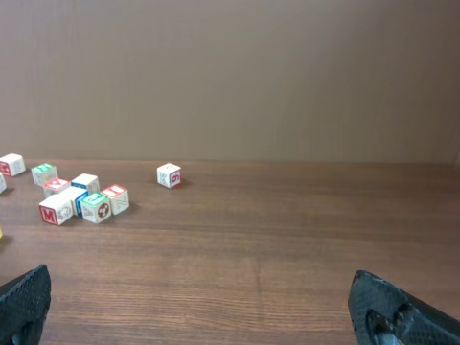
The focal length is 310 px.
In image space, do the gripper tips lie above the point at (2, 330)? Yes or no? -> Yes.
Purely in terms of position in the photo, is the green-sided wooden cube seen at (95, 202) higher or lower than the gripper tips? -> Higher.
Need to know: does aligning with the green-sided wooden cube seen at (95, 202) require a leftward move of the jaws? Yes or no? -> Yes.
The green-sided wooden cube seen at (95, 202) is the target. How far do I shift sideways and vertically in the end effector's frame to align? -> 14.7 cm to the left, 14.6 cm down.
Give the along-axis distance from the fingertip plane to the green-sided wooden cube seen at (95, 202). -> 30.0 cm.
